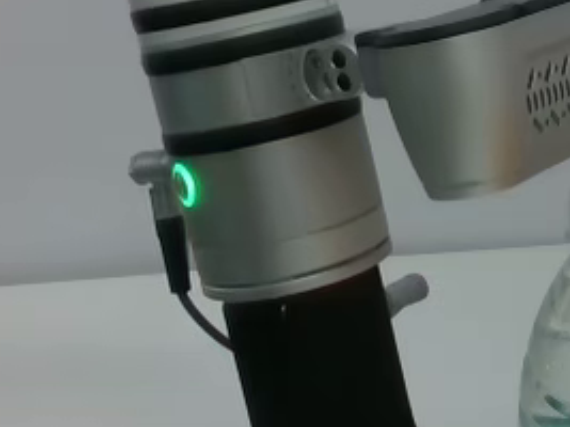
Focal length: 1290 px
Input: Report the depth value at the spot at pixel x=285, y=244.
Output: 0.357 m.
Input: the camera and the spot at pixel x=410, y=203 less than 0.4 m apart?
Output: Nope.
Input: Compute the depth of the spot at pixel x=184, y=376 in camera coordinates.
Output: 0.737 m.
Input: Which of the spot at pixel x=519, y=225 and the spot at pixel x=455, y=80 is at the front, depth-wise?
Output: The spot at pixel x=455, y=80.
